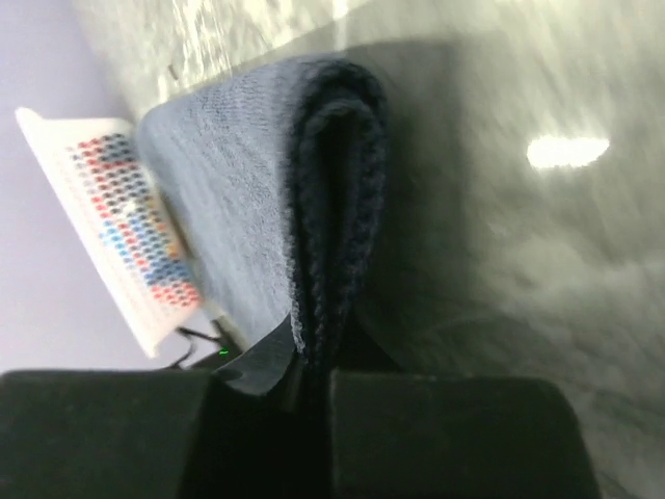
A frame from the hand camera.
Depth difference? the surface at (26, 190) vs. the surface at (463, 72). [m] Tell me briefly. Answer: Approximately 0.586 meters.
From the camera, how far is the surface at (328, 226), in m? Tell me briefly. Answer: 0.091 meters.
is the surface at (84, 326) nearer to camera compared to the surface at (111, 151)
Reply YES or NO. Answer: NO
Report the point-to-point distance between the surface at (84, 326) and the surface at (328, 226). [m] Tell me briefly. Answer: Best guess: 0.810 meters.
